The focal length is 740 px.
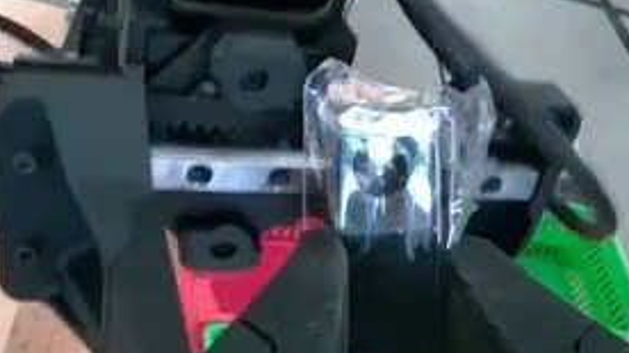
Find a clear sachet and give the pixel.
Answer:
[384, 176]

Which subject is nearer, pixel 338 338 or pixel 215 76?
pixel 338 338

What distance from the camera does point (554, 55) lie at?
2788mm

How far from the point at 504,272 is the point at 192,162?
0.343 ft

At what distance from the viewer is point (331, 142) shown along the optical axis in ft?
0.35

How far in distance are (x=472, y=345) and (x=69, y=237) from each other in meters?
0.11

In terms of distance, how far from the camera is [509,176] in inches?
8.08

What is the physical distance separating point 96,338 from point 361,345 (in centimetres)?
6.8

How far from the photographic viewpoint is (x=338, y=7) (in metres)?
0.19

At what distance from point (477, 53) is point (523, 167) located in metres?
0.04

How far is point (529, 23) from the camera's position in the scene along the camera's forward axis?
2.93m

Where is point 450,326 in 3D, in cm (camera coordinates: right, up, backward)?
(1.6, -1.8, -9.1)

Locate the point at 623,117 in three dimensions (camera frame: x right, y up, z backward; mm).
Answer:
(1110, 214, -2625)

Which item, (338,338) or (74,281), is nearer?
(338,338)

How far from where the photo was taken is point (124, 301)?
12.7 centimetres

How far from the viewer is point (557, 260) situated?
0.56m

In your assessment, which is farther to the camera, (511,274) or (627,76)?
(627,76)

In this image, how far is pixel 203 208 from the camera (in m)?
0.19
